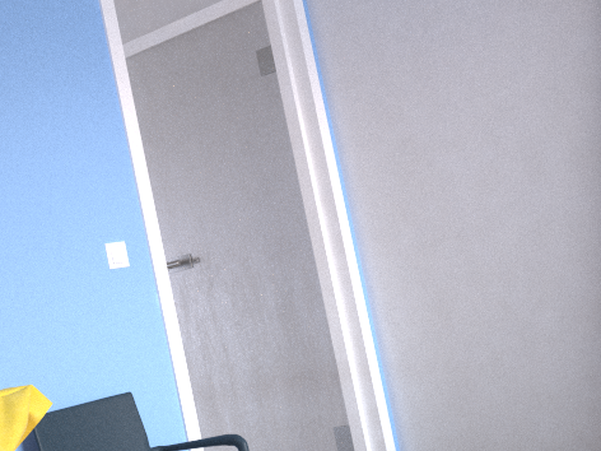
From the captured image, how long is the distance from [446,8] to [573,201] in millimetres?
828

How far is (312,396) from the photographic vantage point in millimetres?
4422

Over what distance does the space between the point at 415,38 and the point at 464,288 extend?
92 cm

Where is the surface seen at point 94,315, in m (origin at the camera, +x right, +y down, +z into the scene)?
(-0.62, 0.27, 3.35)

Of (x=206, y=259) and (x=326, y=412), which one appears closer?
(x=326, y=412)

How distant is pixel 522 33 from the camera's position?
12.7 feet

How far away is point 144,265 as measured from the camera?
3.54 meters

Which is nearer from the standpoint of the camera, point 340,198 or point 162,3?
point 340,198

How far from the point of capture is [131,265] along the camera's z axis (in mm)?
3495

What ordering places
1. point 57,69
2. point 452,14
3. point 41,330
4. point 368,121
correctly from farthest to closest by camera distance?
1. point 368,121
2. point 452,14
3. point 57,69
4. point 41,330

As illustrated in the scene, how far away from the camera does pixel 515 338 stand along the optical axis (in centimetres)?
397

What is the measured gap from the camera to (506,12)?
389 cm

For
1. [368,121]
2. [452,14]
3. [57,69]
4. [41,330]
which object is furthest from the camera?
[368,121]

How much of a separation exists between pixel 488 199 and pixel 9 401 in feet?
6.91

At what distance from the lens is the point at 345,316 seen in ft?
14.2

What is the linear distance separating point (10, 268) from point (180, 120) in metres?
1.70

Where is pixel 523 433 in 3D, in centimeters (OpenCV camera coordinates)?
(78, 73, 398)

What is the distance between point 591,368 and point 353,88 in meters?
1.36

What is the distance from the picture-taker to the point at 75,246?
3.34m

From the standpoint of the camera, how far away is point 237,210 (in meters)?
4.58

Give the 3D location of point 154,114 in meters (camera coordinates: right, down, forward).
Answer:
(-0.62, -0.48, 4.81)

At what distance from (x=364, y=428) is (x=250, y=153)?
1.17m

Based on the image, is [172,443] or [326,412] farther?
[326,412]
